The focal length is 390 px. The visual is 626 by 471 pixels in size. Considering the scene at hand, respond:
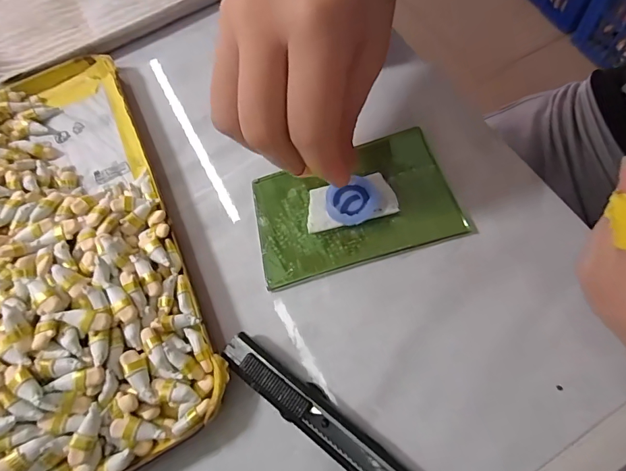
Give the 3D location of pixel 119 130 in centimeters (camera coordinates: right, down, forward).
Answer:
(-11.9, -6.6, 25.0)

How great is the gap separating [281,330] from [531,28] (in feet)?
4.242

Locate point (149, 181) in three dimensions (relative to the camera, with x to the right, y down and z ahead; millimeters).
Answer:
(-91, -31, 226)

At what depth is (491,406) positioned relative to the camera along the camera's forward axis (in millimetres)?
166

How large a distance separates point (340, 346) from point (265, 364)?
35 mm

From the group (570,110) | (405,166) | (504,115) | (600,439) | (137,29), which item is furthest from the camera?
(504,115)

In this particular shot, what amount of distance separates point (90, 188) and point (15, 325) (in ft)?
0.296

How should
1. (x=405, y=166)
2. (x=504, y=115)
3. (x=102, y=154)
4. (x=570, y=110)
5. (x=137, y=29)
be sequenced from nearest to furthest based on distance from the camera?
(x=405, y=166), (x=102, y=154), (x=137, y=29), (x=570, y=110), (x=504, y=115)

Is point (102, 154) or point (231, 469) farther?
point (102, 154)

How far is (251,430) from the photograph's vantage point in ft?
0.585

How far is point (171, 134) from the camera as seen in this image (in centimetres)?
24.8

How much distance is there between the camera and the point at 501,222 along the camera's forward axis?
0.192 m

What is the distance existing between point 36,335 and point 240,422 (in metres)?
0.093

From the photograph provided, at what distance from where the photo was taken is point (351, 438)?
6.48 inches

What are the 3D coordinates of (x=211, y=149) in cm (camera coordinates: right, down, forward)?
(-6.1, -5.3, 24.0)

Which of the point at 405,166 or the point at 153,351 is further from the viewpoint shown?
the point at 405,166

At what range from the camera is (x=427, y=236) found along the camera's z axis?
0.192 meters

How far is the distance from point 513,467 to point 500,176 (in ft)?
0.444

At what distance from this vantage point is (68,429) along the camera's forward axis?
0.569 ft

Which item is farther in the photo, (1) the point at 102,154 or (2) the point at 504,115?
(2) the point at 504,115

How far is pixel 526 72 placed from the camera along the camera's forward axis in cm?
104.4

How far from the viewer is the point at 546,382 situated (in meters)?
0.164

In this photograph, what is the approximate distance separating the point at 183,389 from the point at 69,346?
0.052 metres
